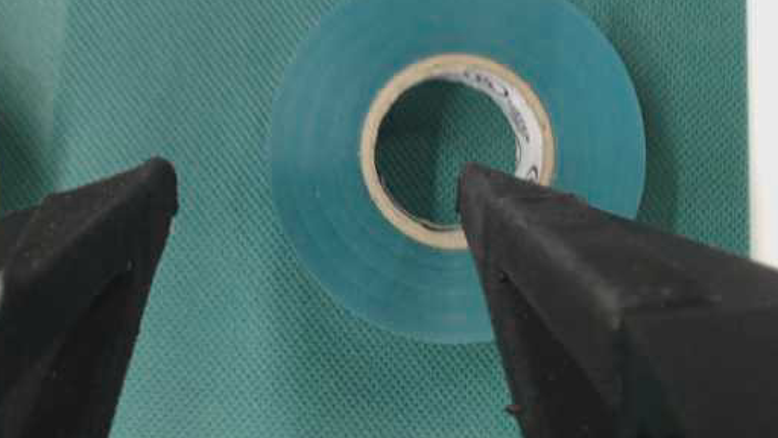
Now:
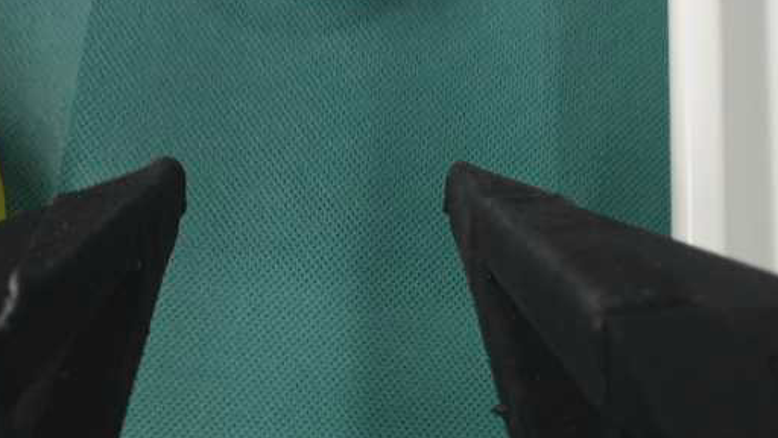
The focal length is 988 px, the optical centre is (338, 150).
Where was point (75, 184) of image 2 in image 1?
[69, 142]
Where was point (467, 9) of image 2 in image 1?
out of view
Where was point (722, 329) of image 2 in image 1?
on the gripper
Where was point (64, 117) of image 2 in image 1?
[53, 67]
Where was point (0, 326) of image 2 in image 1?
on the gripper
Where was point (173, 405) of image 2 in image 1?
[190, 380]
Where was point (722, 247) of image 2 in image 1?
out of view
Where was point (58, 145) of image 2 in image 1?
[48, 98]
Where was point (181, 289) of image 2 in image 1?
[192, 254]
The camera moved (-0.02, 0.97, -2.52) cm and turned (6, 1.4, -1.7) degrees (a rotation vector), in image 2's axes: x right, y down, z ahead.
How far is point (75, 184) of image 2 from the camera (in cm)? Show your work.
In image 1: (69, 142)
Lens distortion: small
With the camera's turn undone = (69, 142) rotated by (-6, -1.4, 1.7) degrees = (40, 238)
Parallax in y = 238 - 184 = 54 px
Pixels from centre = 238 - 150 = 88 px
Depth = (focal length * move down - pixels from centre * move ahead) / parallax = (988 * 0.97 - 88 * (-2.52)) / 54 = (958.36 - (-221.76)) / 54 = 1180.12 / 54 = 21.9 cm
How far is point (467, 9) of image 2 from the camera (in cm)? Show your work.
In image 1: out of view, so can't triangulate
Depth ~ 23.7 cm
